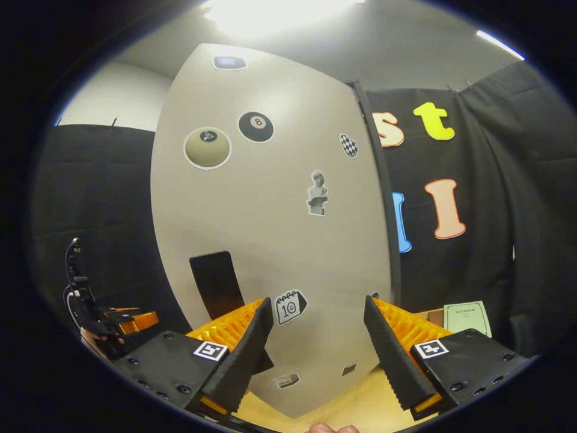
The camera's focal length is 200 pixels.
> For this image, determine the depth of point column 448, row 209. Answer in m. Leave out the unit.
0.652
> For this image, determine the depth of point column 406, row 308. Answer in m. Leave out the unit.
0.715
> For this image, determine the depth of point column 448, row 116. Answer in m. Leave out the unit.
0.632
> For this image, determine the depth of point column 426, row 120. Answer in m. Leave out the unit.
0.691
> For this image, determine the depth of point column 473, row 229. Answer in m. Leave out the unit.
0.582
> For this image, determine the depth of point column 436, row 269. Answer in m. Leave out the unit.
0.667
